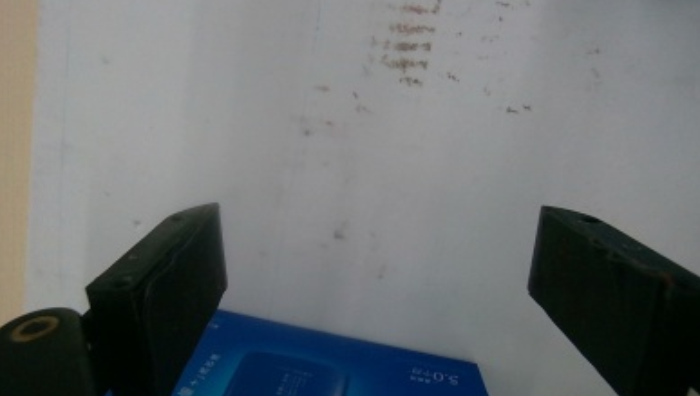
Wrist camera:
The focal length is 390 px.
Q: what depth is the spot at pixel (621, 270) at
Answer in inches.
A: Around 2.7 in
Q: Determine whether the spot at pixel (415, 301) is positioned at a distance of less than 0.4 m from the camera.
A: Yes
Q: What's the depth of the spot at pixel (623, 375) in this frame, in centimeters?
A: Around 6.9 cm
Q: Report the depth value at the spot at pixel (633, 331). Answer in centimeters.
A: Around 6.6 cm
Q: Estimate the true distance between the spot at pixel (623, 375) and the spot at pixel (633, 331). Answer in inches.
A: Around 0.3 in
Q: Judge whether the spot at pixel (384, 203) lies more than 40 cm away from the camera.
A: No
